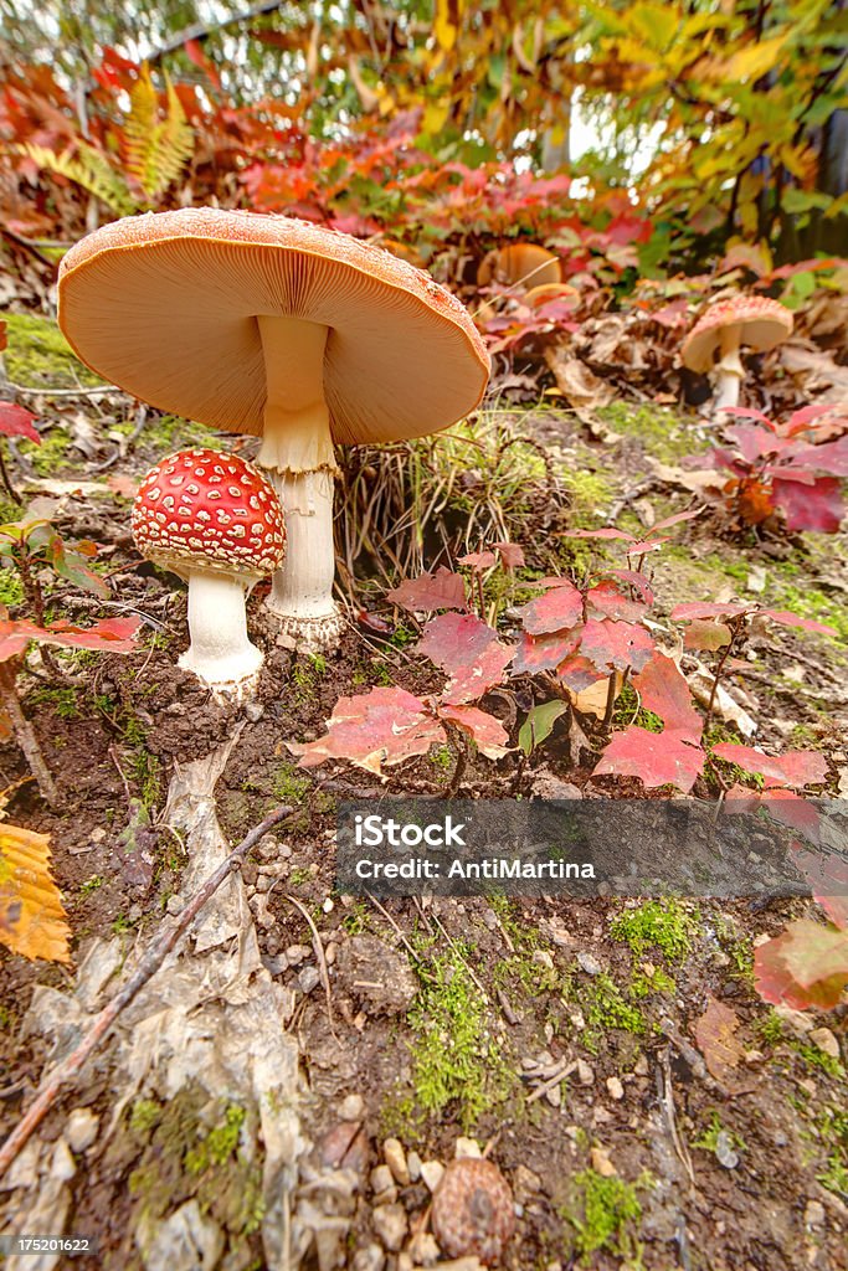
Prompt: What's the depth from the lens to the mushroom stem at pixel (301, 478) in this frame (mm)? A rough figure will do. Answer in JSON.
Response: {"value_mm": 322}

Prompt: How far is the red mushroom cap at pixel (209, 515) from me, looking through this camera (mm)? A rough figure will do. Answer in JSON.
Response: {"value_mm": 265}

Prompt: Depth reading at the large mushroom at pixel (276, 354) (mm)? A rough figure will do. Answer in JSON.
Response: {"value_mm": 303}

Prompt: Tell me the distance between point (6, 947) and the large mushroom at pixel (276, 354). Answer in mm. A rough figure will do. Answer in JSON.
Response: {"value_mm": 232}

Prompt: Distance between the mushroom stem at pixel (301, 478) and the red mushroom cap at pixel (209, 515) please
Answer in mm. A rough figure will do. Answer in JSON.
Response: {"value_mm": 66}

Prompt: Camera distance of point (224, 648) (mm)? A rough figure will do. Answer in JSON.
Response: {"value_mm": 295}

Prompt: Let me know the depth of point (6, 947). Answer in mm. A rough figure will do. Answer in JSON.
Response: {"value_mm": 219}

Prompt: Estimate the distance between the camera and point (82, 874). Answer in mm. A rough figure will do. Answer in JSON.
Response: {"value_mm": 236}

